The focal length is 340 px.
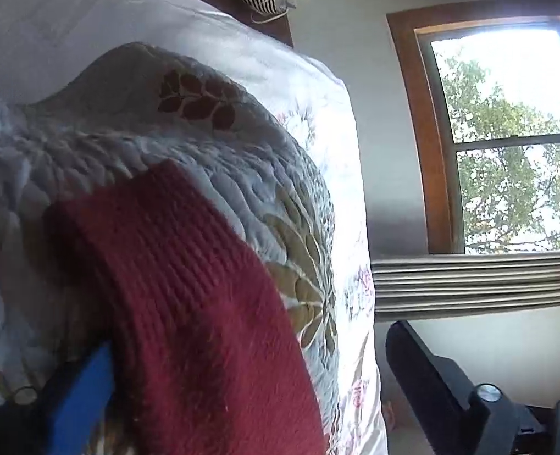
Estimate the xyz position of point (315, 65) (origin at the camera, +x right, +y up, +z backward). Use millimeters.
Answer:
(116, 499, -954)

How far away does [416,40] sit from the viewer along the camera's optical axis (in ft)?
5.398

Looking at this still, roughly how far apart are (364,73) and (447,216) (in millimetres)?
958

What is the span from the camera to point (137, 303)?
3.56 inches

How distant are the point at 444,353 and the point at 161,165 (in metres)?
2.147

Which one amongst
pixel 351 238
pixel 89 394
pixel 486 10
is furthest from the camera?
pixel 486 10

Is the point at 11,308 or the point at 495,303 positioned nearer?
the point at 11,308

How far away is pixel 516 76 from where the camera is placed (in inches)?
59.23

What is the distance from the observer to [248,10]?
1.809 meters

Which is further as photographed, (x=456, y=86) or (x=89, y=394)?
(x=456, y=86)

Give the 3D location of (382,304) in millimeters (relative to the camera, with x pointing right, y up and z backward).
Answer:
(590, -437, -1847)

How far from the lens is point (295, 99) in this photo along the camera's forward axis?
2.740ft

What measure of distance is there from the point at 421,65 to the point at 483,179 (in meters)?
0.751

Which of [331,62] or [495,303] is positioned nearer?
[495,303]

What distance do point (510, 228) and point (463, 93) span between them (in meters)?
0.849

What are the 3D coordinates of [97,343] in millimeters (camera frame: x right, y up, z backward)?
(-52, -34, -83)

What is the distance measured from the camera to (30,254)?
3.04 inches

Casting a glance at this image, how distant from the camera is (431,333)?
1.824 meters

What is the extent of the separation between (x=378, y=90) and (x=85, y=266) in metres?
1.990

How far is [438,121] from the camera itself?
1736mm

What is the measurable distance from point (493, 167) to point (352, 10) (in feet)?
4.191

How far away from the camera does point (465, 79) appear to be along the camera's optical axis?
1668 millimetres

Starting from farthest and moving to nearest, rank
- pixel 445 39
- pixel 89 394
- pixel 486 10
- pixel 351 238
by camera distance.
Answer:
pixel 445 39, pixel 486 10, pixel 351 238, pixel 89 394
